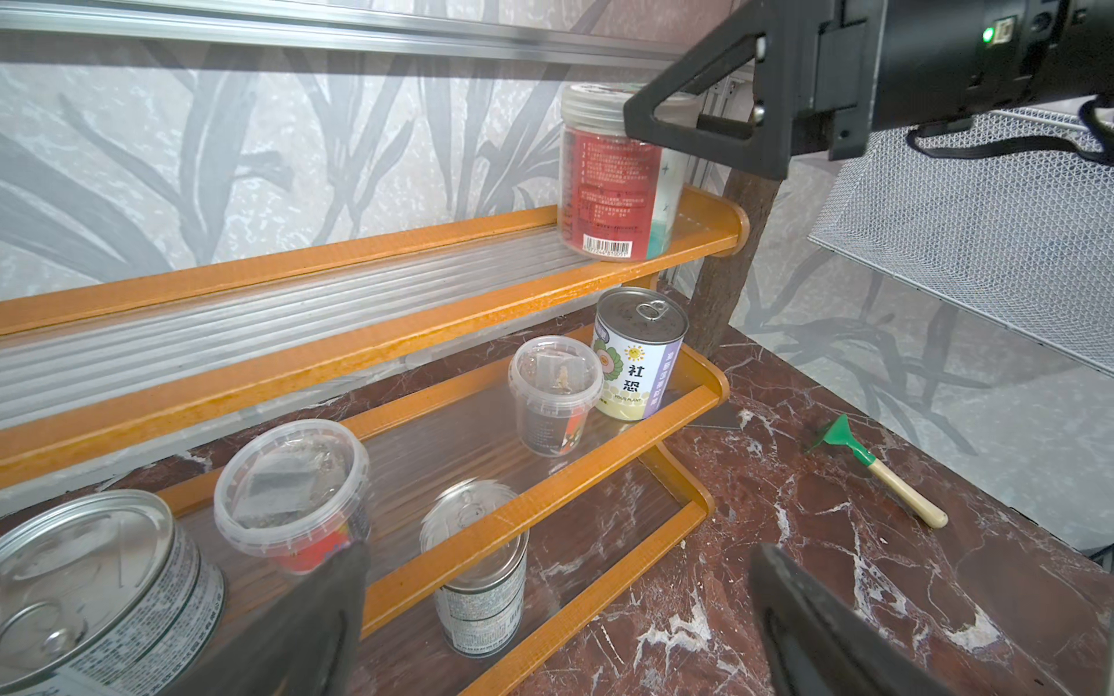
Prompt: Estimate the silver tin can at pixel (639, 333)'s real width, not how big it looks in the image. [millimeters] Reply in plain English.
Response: roughly 66 mm

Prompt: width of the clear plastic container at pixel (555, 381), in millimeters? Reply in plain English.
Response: It measures about 58 mm.

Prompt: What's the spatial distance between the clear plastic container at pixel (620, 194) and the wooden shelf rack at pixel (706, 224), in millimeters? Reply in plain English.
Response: roughly 131 mm

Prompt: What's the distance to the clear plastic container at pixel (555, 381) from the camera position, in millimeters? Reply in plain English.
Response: Somewhere near 282 mm.

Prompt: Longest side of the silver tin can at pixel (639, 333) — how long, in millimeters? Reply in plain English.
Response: 109 mm or so.

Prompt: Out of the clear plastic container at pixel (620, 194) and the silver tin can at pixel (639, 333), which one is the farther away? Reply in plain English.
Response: I'd go with the silver tin can.

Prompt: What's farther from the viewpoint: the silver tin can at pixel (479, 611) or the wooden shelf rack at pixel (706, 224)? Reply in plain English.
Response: The wooden shelf rack is further away.

